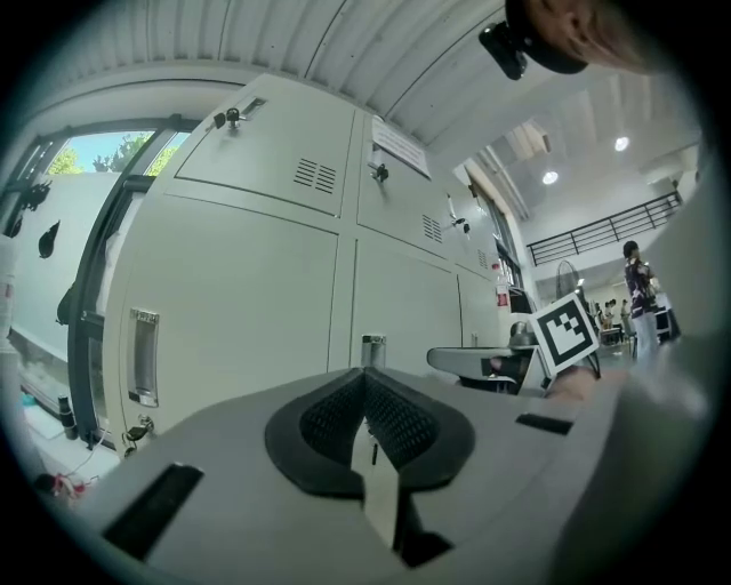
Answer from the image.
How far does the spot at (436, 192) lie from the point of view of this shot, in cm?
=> Roughly 46.1 centimeters
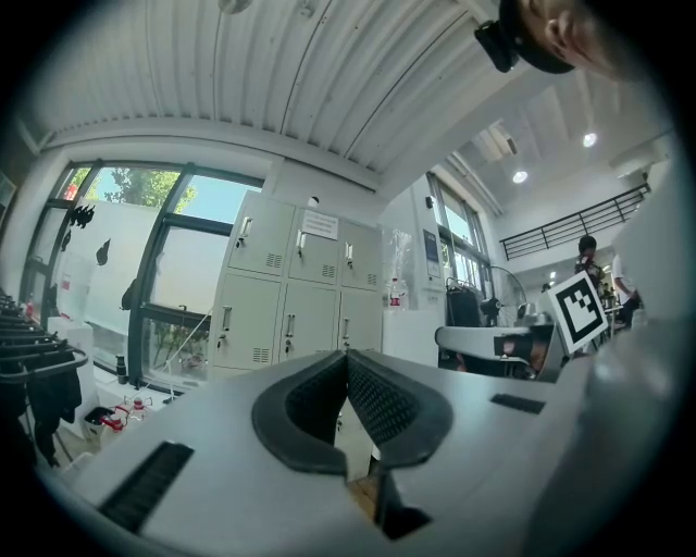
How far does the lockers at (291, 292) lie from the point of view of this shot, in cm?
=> Roughly 77.9 centimeters
